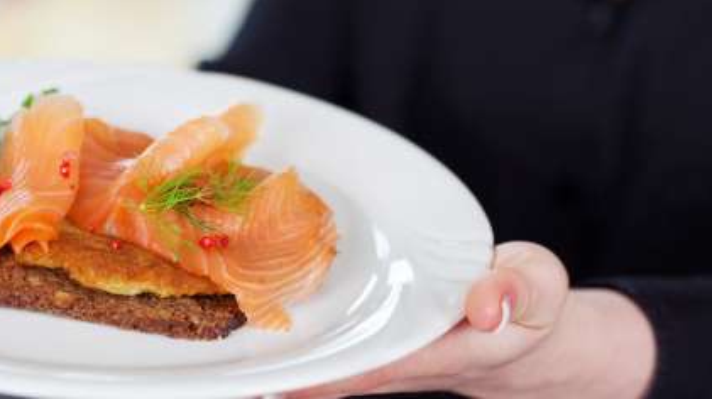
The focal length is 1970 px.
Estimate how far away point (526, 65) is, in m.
0.91
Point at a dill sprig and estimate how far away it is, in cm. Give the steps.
Position in the image: (200, 191)
Edges: (139, 205), (254, 185)
Size in pixels = sqrt((254 - 139)^2 + (205 - 185)^2) = 117 px
Actual size: about 4.2 cm
Distance from the camera = focal length * actual size / size in pixels = 1970 * 4.2 / 117 = 70.7 cm
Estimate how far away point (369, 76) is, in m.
0.97
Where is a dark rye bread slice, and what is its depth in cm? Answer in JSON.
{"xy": [105, 305], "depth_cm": 67.7}
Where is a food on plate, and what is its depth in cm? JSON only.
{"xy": [115, 215], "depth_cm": 70.4}
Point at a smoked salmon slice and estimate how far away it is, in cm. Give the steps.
Position in the image: (235, 234)
Edges: (83, 153), (327, 267)
Size in pixels = sqrt((327 - 83)^2 + (267 - 153)^2) = 269 px
Actual size: about 9.6 cm
Distance from the camera = focal length * actual size / size in pixels = 1970 * 9.6 / 269 = 70.3 cm
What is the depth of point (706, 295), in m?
0.76
